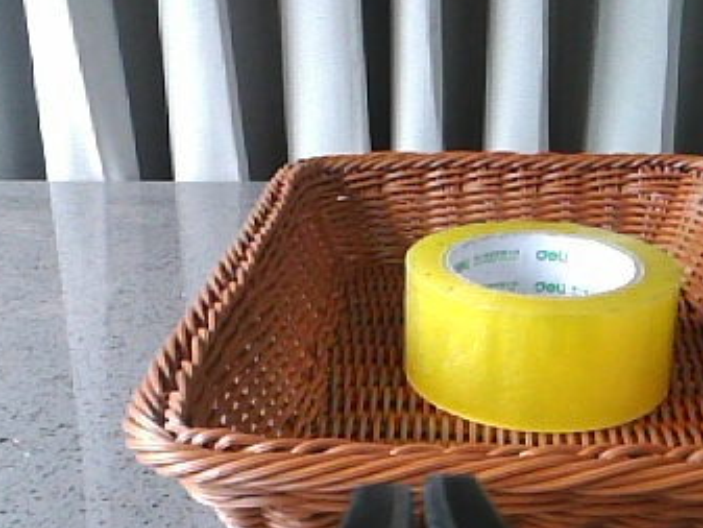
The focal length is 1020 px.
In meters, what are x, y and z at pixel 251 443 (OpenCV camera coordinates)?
(-0.026, 0.046, 0.266)

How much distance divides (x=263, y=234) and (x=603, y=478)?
22.5 cm

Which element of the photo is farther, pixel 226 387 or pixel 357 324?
pixel 357 324

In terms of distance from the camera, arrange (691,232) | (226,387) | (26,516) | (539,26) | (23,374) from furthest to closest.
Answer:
1. (539,26)
2. (691,232)
3. (23,374)
4. (26,516)
5. (226,387)

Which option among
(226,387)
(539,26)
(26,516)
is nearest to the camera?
(226,387)

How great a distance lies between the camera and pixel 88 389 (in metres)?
0.452

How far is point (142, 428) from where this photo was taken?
27.3 cm

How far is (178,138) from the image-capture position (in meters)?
0.790

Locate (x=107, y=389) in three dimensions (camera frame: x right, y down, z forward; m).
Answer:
(-0.104, 0.054, 0.451)

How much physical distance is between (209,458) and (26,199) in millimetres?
533

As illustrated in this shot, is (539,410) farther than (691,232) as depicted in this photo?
No

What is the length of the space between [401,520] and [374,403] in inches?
12.13

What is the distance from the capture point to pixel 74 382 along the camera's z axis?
457 mm

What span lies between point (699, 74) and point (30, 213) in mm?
497

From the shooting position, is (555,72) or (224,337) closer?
(224,337)

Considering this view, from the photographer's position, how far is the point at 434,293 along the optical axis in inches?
15.00

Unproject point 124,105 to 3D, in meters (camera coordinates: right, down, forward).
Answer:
(-0.169, -0.119, 0.790)

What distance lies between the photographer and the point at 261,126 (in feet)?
2.628

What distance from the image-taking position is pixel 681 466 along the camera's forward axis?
0.242 metres

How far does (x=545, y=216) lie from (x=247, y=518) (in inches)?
12.62

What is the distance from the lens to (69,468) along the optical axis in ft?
1.271

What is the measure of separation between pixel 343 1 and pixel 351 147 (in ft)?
0.351

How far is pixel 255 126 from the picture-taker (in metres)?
0.798
